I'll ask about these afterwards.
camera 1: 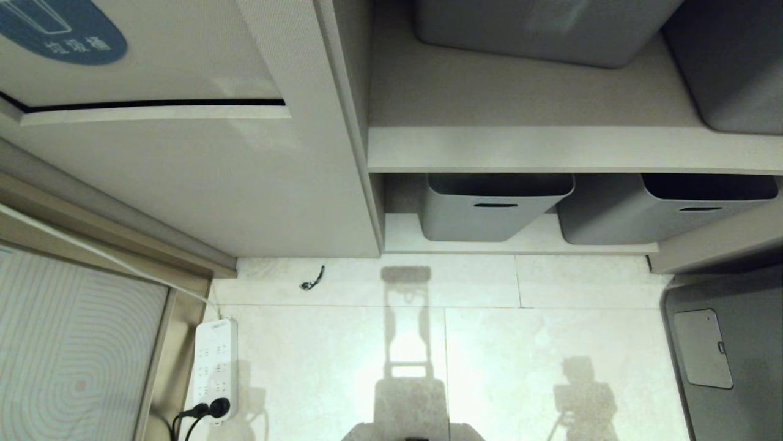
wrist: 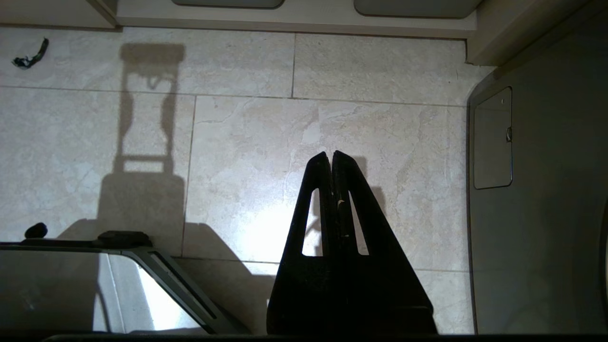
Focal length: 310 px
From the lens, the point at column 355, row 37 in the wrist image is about 63.1 cm away.
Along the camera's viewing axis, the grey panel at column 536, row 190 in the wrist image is 40.4 cm out.
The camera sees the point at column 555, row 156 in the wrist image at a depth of 37.5 cm.
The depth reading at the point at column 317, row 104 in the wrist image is 61.7 cm.
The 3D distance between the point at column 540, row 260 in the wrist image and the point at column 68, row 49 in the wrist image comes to 90.3 cm.
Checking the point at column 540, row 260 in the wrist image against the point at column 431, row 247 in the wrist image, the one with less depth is the point at column 540, row 260 in the wrist image.
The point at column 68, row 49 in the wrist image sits 63.0 cm from the camera.
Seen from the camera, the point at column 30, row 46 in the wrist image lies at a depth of 62.9 cm.
